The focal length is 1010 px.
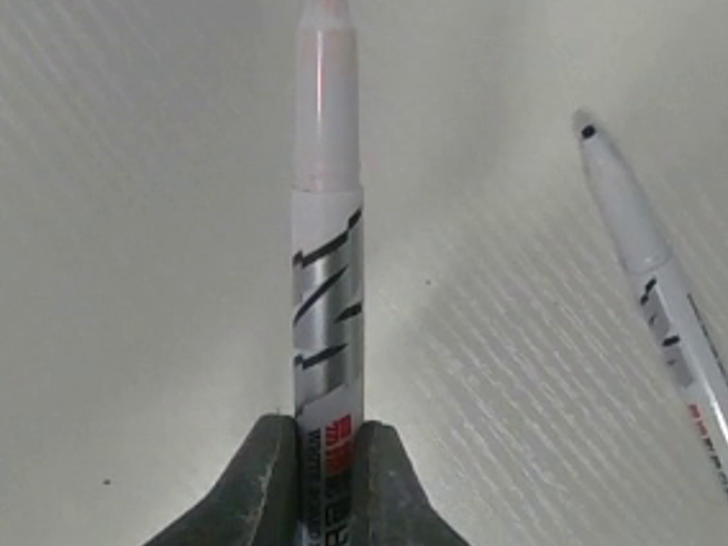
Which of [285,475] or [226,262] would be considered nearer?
[285,475]

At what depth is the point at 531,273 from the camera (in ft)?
0.659

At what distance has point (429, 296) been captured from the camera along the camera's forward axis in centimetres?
19.8

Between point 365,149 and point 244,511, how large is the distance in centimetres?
10.1

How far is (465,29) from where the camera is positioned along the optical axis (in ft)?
0.629

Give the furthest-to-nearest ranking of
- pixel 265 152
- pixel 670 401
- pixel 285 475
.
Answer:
pixel 670 401, pixel 265 152, pixel 285 475

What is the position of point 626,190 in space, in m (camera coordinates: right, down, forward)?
(0.052, -0.016, 0.198)

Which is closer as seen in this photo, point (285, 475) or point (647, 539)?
point (285, 475)

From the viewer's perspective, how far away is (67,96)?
0.182m

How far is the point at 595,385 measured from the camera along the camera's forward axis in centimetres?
20.6

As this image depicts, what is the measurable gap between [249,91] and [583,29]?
6.5 cm

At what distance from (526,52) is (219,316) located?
0.255 feet

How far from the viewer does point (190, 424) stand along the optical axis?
0.638ft

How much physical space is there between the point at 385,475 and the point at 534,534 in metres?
0.105

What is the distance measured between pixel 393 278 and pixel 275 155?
0.108ft

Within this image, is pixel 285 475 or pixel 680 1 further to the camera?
pixel 680 1

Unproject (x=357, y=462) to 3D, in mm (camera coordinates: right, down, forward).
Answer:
(-1, 23, 120)

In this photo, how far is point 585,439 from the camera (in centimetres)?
20.8

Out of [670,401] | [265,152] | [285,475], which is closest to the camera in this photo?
[285,475]

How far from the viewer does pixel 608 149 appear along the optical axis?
0.647 feet

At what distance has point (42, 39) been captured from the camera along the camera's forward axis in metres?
0.180

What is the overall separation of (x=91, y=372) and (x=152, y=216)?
0.105ft

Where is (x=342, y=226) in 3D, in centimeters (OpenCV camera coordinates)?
(-0.3, -0.6, 13.2)
